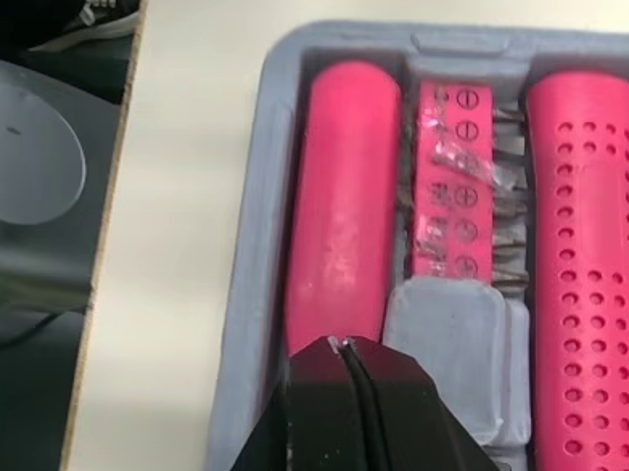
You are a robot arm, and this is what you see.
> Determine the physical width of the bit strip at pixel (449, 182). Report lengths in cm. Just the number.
1.6
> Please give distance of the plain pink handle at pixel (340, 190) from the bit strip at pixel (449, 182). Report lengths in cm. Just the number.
2.2
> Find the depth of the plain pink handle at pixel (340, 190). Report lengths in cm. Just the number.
12.3
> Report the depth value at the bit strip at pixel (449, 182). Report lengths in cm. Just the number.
12.5
